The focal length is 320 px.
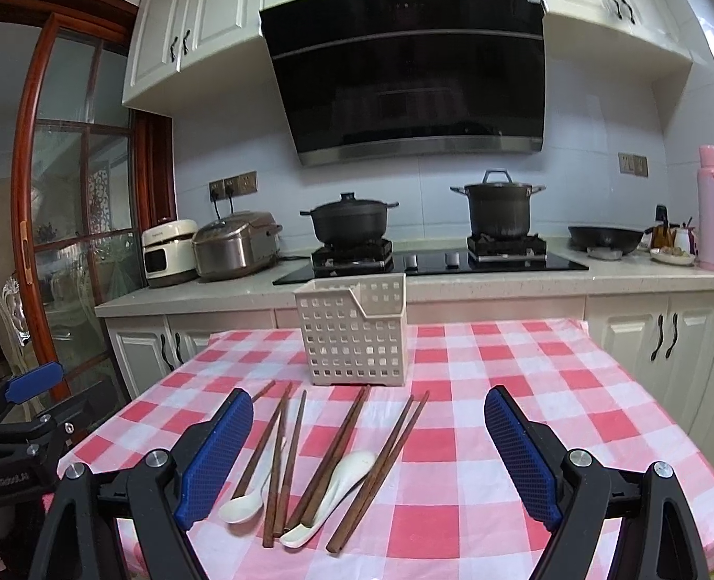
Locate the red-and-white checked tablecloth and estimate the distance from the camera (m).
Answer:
(471, 483), 0.247 m

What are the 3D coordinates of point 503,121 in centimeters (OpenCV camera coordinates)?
(49.9, -59.5, 93.2)

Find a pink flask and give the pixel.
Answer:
(713, 212)

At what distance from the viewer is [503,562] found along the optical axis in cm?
15.6

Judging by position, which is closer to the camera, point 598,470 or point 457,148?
point 598,470

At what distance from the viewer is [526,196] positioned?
80.3cm

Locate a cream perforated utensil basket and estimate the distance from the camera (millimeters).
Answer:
[354,329], 439 millimeters

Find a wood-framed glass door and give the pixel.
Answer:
(53,221)

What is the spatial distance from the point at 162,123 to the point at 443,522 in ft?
6.088

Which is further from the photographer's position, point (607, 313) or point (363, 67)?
point (363, 67)

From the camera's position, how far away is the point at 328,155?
112.5cm

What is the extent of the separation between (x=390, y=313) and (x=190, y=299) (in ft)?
1.947

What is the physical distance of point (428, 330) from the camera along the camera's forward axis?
0.660 m

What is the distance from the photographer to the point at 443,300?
0.664 meters

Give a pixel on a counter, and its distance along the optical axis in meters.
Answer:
(628,274), 0.577 meters

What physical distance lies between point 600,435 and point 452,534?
209mm

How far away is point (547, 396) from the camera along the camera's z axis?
0.356m

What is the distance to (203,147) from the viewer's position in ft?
4.337

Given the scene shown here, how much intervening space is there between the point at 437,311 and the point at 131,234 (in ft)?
4.883

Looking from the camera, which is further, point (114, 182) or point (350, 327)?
point (114, 182)

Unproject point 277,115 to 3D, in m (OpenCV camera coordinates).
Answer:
(-0.344, -0.750, 1.221)

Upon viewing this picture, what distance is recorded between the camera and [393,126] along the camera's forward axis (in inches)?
40.27
